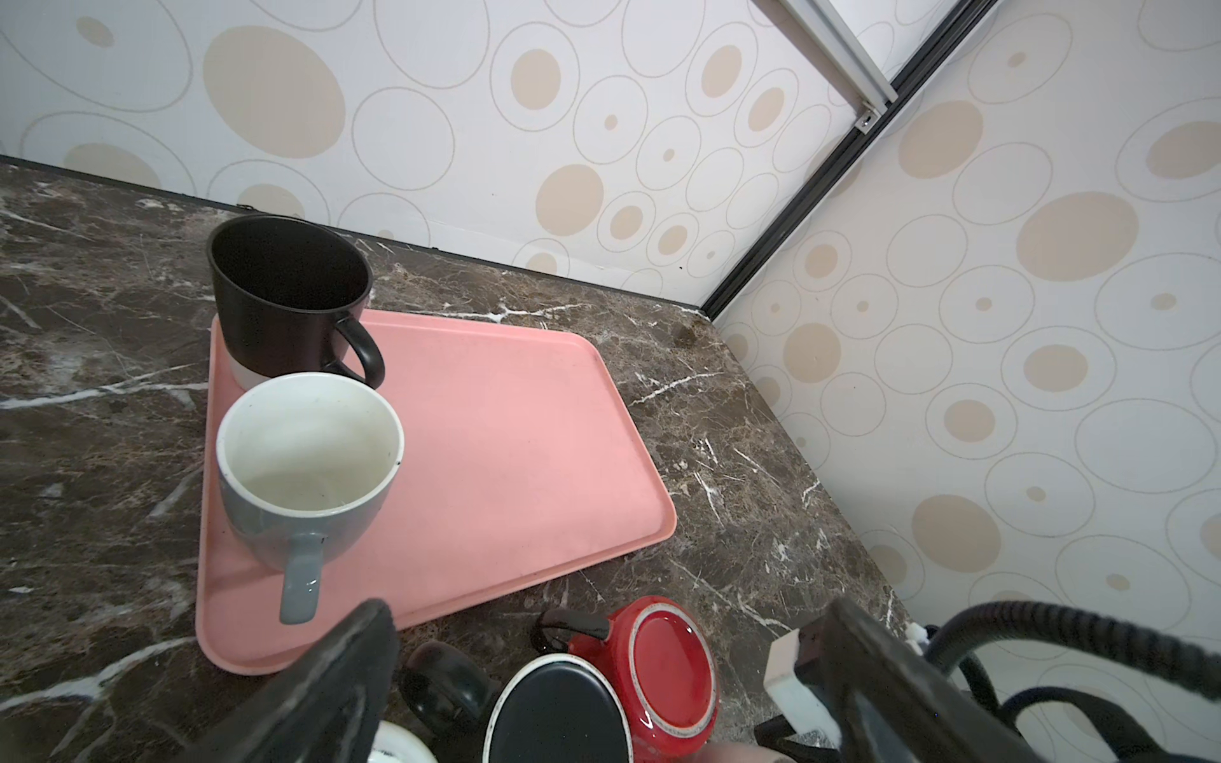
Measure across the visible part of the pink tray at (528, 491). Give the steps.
True size: about 26.9 cm
Edge pixels: (417, 315), (439, 616)
Size in pixels = sqrt((439 - 417)^2 + (616 - 315)^2) = 302 px
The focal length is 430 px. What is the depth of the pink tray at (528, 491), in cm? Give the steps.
Depth = focal length * true size / size in pixels = 430 * 26.9 / 302 = 38.3 cm
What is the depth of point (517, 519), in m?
0.368
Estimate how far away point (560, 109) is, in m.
0.512
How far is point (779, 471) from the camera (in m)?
0.658
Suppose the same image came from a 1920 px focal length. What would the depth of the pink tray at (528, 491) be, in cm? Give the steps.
Depth = focal length * true size / size in pixels = 1920 * 26.9 / 302 = 171.0 cm
